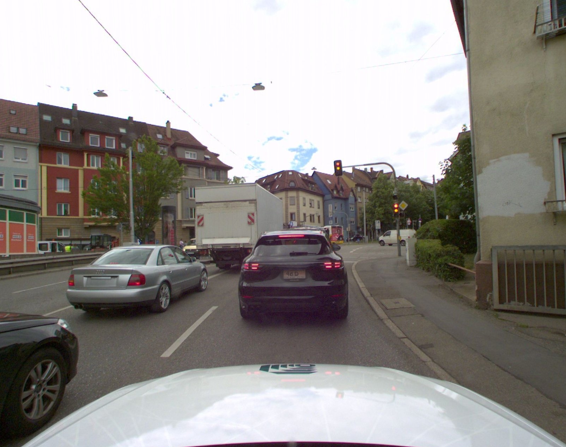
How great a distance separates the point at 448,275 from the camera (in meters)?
8.50

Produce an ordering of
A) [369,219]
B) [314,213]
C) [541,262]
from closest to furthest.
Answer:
[541,262]
[369,219]
[314,213]

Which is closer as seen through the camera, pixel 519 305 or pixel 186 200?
pixel 519 305

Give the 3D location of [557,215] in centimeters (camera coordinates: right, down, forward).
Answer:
(459, -12, 573)

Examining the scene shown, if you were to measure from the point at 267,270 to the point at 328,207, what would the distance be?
242 ft

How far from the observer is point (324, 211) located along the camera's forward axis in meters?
79.0

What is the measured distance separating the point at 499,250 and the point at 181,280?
6534 mm

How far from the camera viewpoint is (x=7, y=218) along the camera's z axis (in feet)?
55.3

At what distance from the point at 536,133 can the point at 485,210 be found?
1494 mm

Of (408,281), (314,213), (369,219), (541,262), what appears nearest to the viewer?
(541,262)

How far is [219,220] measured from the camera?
13544 millimetres

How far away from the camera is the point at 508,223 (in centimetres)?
612

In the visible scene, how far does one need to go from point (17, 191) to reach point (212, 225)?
40.8 metres

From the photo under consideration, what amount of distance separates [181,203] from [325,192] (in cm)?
3633

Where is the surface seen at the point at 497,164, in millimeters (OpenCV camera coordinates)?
(3884, -1056, 6251)

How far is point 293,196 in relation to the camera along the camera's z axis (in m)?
69.6

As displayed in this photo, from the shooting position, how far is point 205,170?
56.8 metres

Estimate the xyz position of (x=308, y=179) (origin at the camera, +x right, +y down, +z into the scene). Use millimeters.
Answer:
(5793, -9742, 77987)

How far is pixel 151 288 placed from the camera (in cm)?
651

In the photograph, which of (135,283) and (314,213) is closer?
(135,283)

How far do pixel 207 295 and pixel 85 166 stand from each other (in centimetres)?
4524

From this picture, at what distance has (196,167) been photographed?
182ft

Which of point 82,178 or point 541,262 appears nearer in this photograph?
point 541,262
